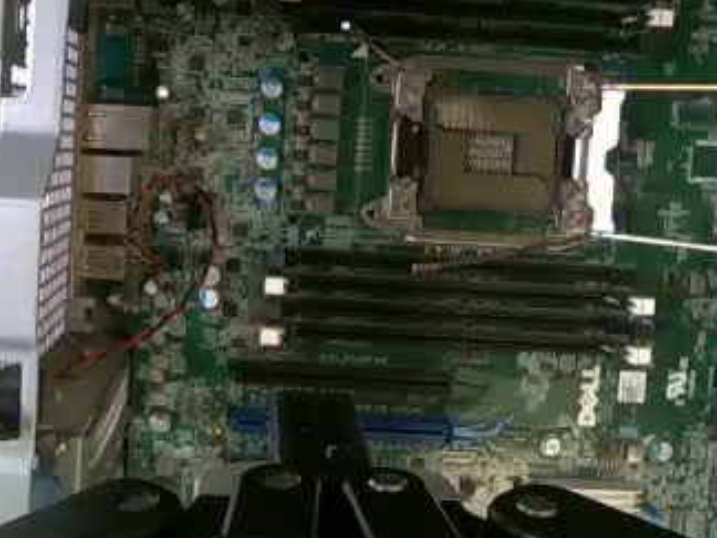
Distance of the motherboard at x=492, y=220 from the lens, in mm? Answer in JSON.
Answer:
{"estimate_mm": 367}
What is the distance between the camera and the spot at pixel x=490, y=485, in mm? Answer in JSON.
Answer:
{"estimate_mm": 384}
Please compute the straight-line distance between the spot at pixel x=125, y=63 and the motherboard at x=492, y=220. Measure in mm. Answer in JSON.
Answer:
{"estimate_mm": 162}
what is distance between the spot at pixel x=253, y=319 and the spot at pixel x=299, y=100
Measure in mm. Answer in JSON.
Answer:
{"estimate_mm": 92}
